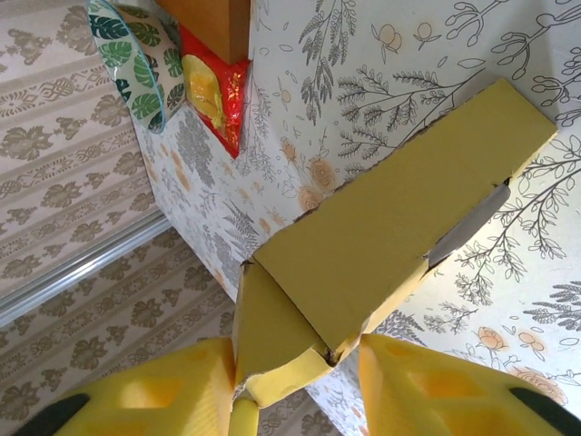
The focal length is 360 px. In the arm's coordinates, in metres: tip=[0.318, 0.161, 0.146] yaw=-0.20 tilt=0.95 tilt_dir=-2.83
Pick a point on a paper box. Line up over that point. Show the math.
Paper box: pixel (381, 209)
Where the gripper would land: (298, 351)
Offset right in the picture ≈ -0.012 m, ignoring height (the point only appears right of the landing spot because of the viewpoint)
Offset up in the picture ≈ 0.017 m
Picture right, in the arm's axes = (cos(yaw), sin(yaw)) = (cos(-0.20), sin(-0.20)) = (0.980, -0.199)
Picture up, in the arm's axes = (-sin(yaw), cos(yaw)) = (0.199, 0.980)
Move = offset right × picture right + offset up × picture up = -0.012 × (0.980, -0.199) + 0.017 × (0.199, 0.980) = (-0.008, 0.019) m
Goal = tip + move = (0.318, 0.161) + (-0.008, 0.019) = (0.310, 0.180) m
Length of the move = √((-0.008)² + 0.019²) = 0.021 m
Lined up to begin with (within 0.02 m)? 0.021 ≥ 0.02, so no
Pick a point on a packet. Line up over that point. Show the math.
Packet: pixel (213, 91)
Where the gripper would land: (298, 351)
Offset right in the picture ≈ -0.234 m
Offset up in the picture ≈ -0.060 m, ignoring height (the point only appears above the landing spot because of the viewpoint)
Picture right, in the arm's axes = (cos(yaw), sin(yaw)) = (cos(-0.20), sin(-0.20)) = (0.980, -0.199)
Picture up, in the arm's axes = (-sin(yaw), cos(yaw)) = (0.199, 0.980)
Move = offset right × picture right + offset up × picture up = -0.234 × (0.980, -0.199) + (-0.060) × (0.199, 0.980) = (-0.241, -0.012) m
Goal = tip + move = (0.318, 0.161) + (-0.241, -0.012) = (0.077, 0.149) m
Length of the move = √((-0.241)² + (-0.012)²) = 0.241 m
Lined up to begin with (within 0.02 m)? 0.241 ≥ 0.02, so no
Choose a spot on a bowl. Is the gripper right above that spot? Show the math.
Bowl: pixel (127, 54)
Where the gripper would land: (298, 351)
Offset right in the picture ≈ -0.363 m
Offset up in the picture ≈ -0.062 m, ignoring height (the point only appears above the landing spot because of the viewpoint)
Picture right, in the arm's axes = (cos(yaw), sin(yaw)) = (cos(-0.20), sin(-0.20)) = (0.980, -0.199)
Picture up, in the arm's axes = (-sin(yaw), cos(yaw)) = (0.199, 0.980)
Move = offset right × picture right + offset up × picture up = -0.363 × (0.980, -0.199) + (-0.062) × (0.199, 0.980) = (-0.368, 0.011) m
Goal = tip + move = (0.318, 0.161) + (-0.368, 0.011) = (-0.050, 0.172) m
Length of the move = √((-0.368)² + 0.011²) = 0.368 m
Lined up (within 0.02 m)? 0.368 ≥ 0.02, so no
